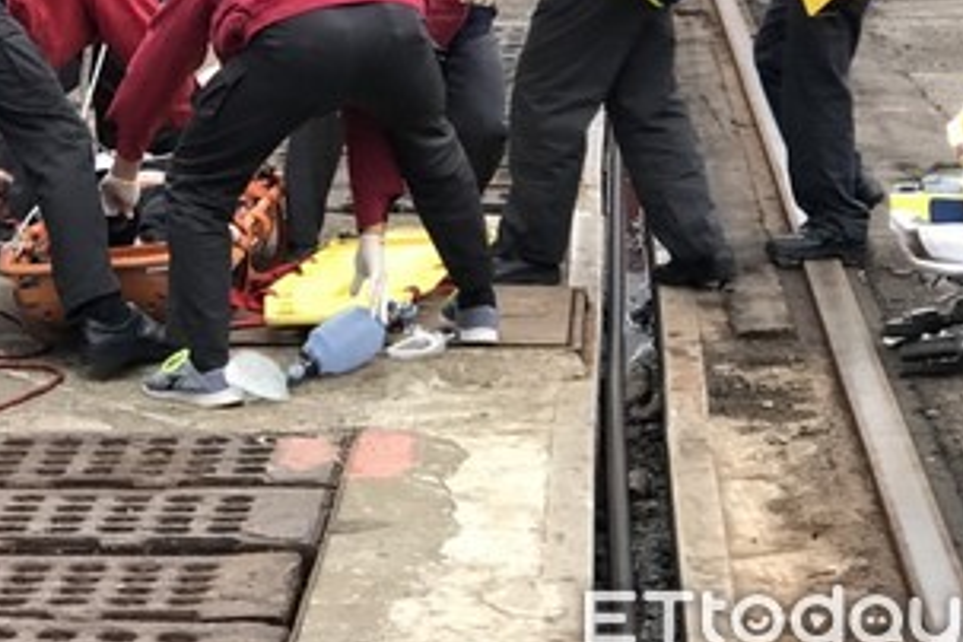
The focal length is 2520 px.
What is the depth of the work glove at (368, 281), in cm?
598.8
